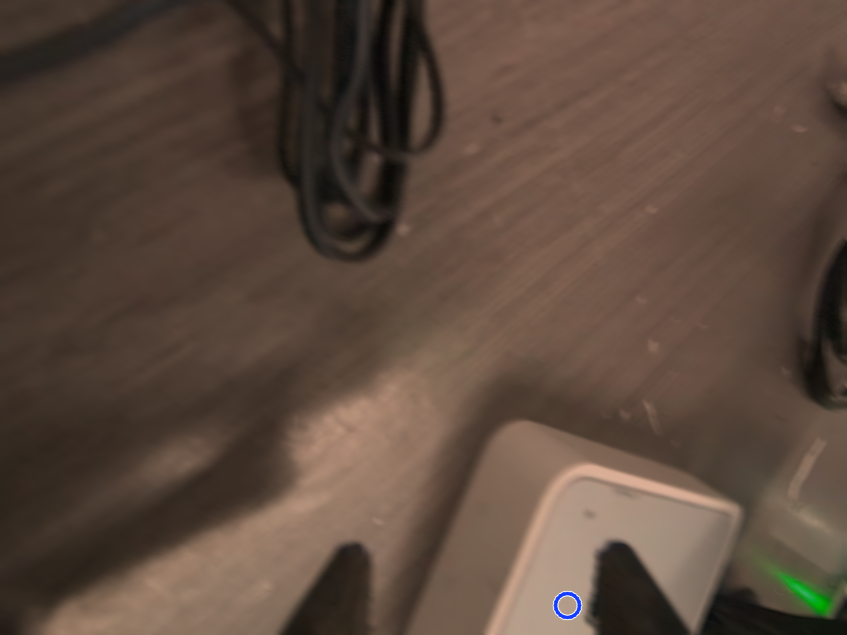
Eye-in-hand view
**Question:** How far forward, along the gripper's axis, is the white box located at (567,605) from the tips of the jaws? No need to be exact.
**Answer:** Around 2 cm.

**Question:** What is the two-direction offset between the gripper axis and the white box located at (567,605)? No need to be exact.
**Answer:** 2 cm to the right, 4 cm down.

